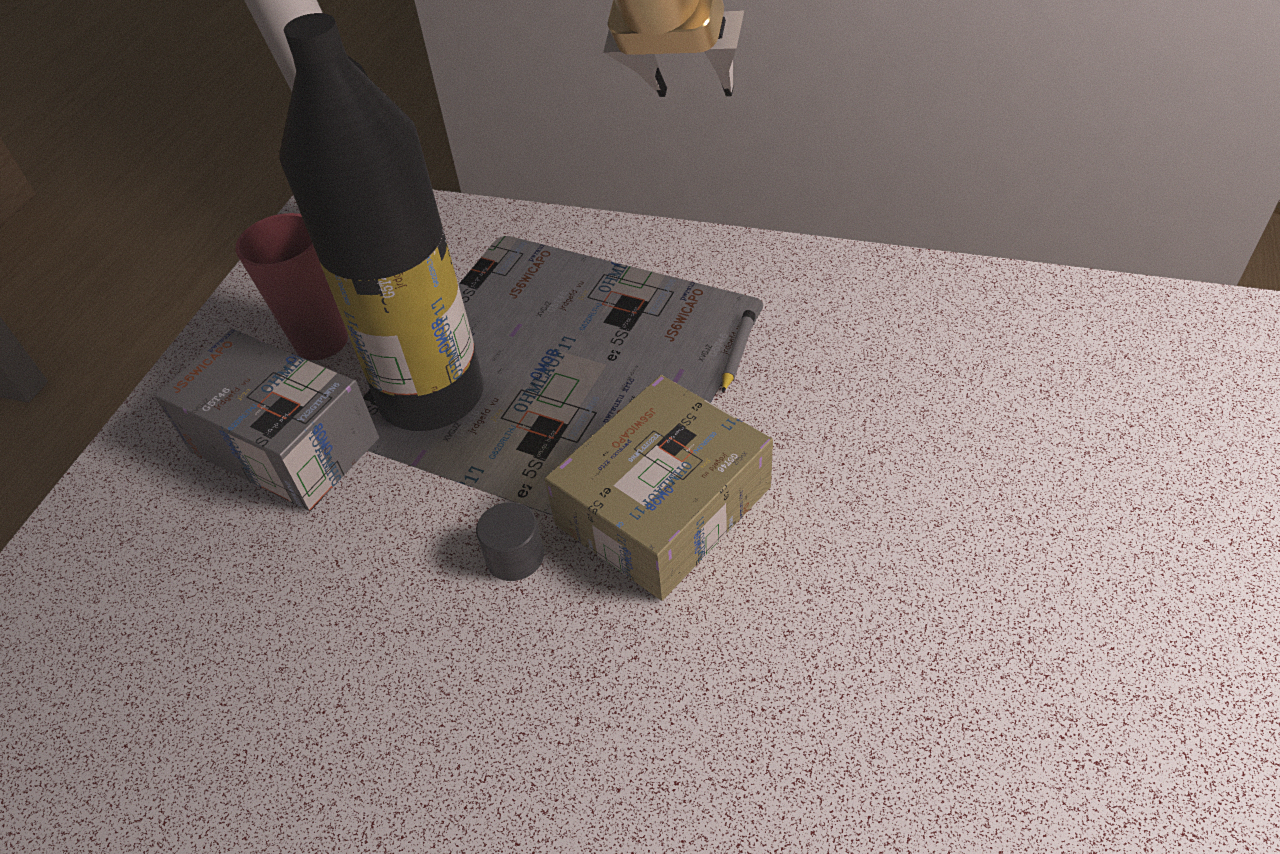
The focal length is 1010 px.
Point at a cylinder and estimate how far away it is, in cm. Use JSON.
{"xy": [510, 541], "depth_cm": 67.1}
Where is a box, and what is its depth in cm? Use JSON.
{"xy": [660, 484], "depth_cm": 66.9}
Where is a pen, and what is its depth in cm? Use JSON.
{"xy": [737, 348], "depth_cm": 81.2}
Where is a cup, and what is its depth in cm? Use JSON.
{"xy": [293, 284], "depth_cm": 78.3}
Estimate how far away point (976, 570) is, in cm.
67.5
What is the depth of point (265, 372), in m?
0.75
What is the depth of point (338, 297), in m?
0.70
